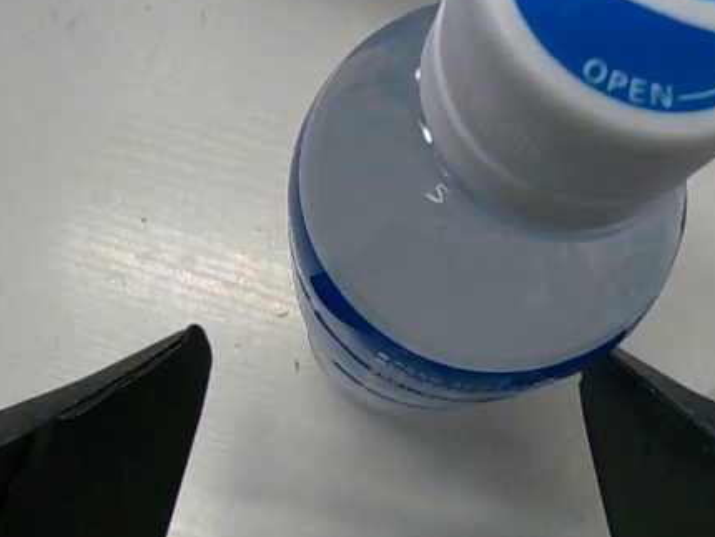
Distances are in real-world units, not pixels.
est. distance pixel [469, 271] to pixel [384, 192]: 1.6 centimeters.
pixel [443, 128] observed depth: 7.5 centimeters.
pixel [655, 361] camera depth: 25.3 centimeters.
